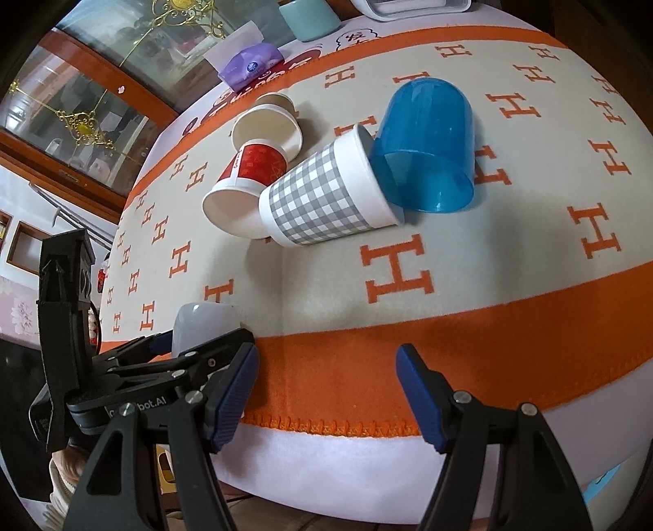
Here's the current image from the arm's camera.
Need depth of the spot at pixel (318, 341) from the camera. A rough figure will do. 176 mm
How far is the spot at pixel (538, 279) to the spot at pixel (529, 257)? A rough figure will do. 16 mm
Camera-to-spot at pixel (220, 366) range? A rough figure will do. 133 mm
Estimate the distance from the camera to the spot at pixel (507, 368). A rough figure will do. 117 mm
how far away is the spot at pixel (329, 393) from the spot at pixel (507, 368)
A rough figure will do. 120 mm
